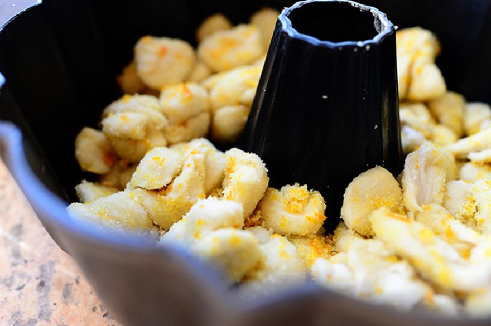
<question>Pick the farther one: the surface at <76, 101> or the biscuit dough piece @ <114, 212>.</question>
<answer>the surface at <76, 101></answer>
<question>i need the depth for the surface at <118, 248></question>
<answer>roughly 255 mm</answer>
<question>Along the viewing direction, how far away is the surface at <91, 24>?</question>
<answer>roughly 400 mm</answer>
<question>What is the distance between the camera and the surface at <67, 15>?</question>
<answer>roughly 381 mm</answer>
